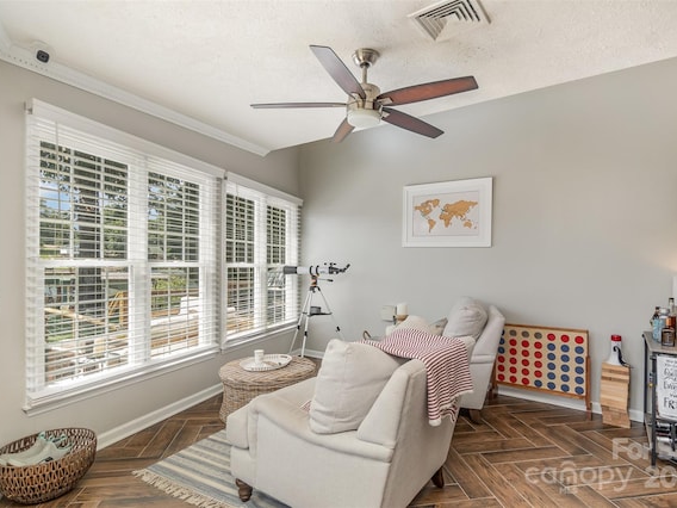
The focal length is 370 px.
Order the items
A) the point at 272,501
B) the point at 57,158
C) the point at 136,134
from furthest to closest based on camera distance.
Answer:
the point at 136,134 → the point at 57,158 → the point at 272,501

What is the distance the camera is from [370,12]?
6.20 ft

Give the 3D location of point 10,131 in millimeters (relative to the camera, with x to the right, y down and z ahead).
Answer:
(-1962, -730, 2315)

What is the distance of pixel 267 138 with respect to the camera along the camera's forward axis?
3.99m

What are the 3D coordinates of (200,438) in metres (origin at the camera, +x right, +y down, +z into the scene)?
(-1.04, 1.40, 2.87)

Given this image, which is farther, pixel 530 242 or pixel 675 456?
pixel 530 242

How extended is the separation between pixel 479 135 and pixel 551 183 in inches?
34.5

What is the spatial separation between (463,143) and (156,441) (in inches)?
154

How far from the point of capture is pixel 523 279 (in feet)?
12.0

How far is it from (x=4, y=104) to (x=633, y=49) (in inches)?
147

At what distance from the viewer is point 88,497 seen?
2.17 metres

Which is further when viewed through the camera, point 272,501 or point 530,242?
point 530,242

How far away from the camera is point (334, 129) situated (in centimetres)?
365

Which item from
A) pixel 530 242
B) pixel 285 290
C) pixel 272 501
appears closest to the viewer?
pixel 272 501

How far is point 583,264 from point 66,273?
4.20 meters

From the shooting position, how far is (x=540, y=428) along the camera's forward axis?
118 inches

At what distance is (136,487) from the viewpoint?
2.26 metres

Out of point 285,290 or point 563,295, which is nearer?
point 563,295

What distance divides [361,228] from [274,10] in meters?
3.00

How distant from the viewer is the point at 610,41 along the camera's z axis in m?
2.05

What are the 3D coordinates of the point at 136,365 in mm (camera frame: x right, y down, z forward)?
(-1616, 895, 3058)

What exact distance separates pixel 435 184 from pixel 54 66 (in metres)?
3.39

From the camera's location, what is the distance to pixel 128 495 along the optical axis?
2183mm
